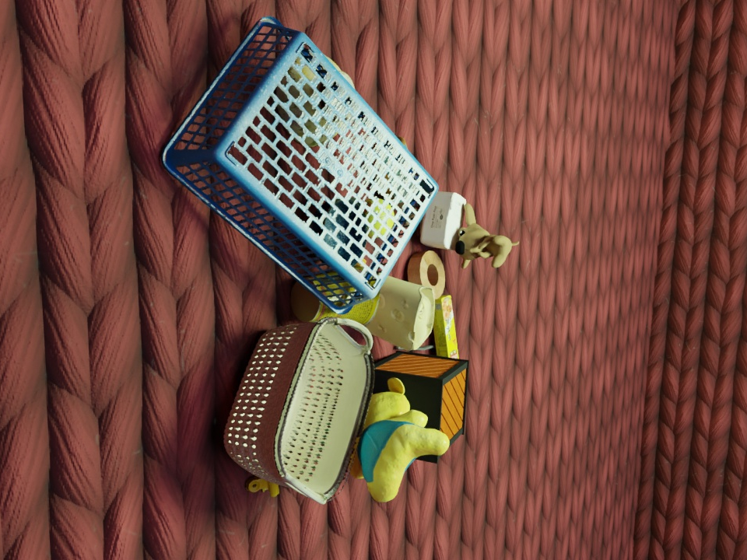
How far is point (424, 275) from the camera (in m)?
1.35
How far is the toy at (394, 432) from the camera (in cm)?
108.7
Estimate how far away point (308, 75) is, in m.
1.02
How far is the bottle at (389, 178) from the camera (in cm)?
123.2
